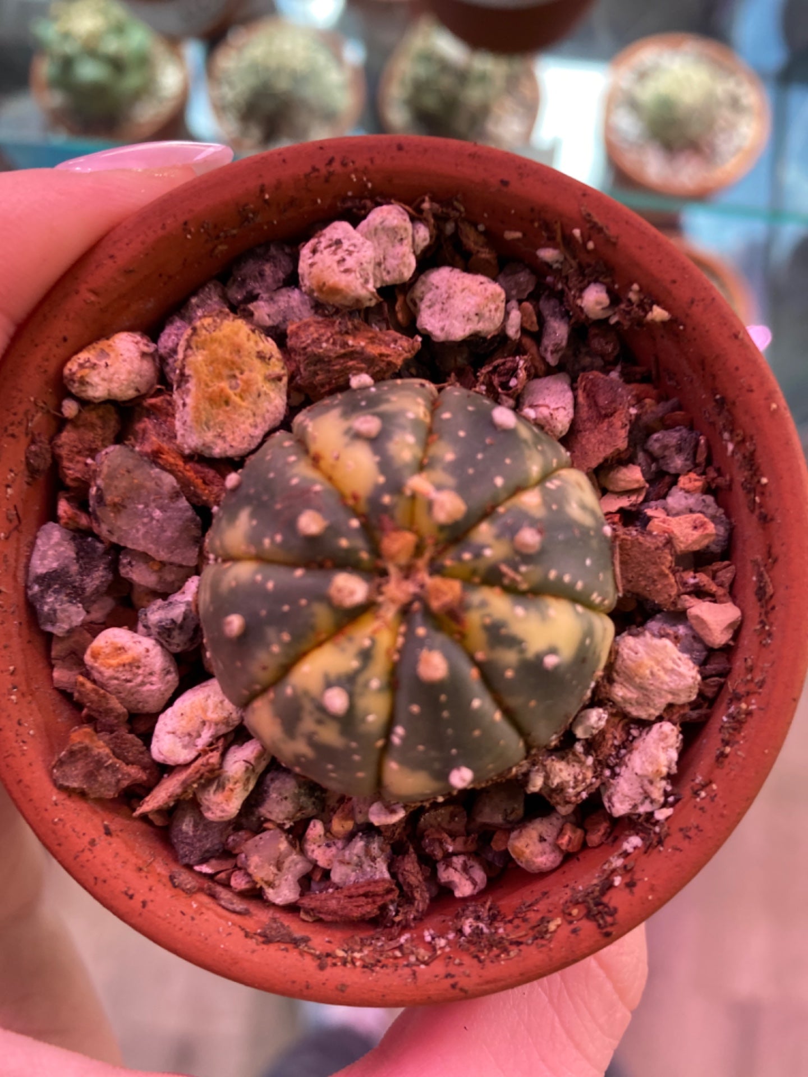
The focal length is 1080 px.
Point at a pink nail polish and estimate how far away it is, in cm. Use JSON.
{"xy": [153, 157], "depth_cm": 10.4}
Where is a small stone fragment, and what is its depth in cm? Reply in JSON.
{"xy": [228, 387], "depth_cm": 8.6}
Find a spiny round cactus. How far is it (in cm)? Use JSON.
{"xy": [406, 592], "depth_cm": 7.0}
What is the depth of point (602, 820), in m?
0.089
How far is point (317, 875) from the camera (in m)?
0.091
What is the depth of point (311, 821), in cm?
9.1
